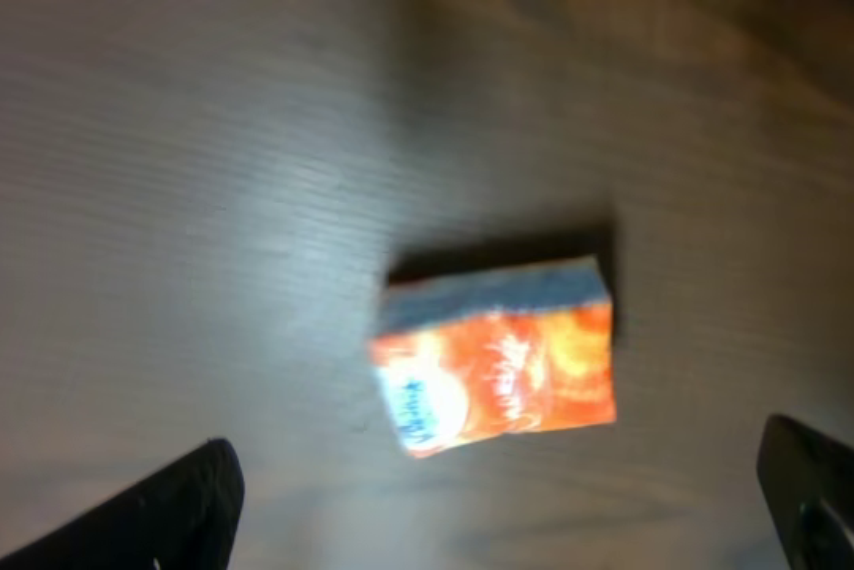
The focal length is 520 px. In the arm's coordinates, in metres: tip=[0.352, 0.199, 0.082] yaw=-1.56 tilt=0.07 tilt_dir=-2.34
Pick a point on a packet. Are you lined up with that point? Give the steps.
Packet: pixel (492, 339)
Where the gripper would land: (475, 294)
Error right in the image ~ 0.005 m
Error up in the image ~ -0.012 m
Image right, in the arm's axes = (cos(yaw), sin(yaw)) = (cos(-1.56), sin(-1.56)) = (0.011, -1.000)
Image up, in the arm's axes = (-sin(yaw), cos(yaw)) = (1.000, 0.011)
Move = error right * image right + error up * image up = 0.005 * (0.011, -1.000) + (-0.012) * (1.000, 0.011) = (-0.012, -0.005) m
Goal = tip + move = (0.352, 0.199) + (-0.012, -0.005) = (0.340, 0.194) m
Length of the move = sqrt((-0.012)**2 + (-0.005)**2) = 0.013 m
Lined up (within 0.02 m)? 0.013 < 0.02, so yes
